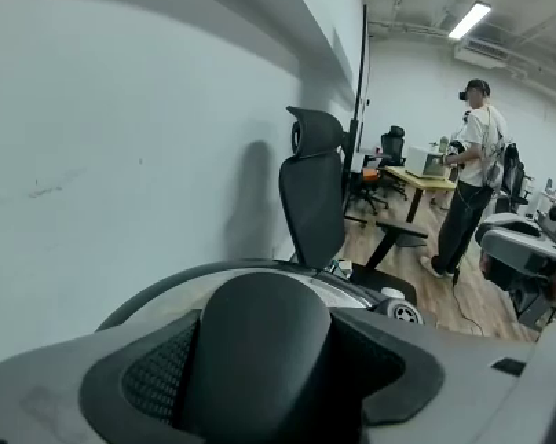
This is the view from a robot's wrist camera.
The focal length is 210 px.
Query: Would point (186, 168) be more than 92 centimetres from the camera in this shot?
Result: nope
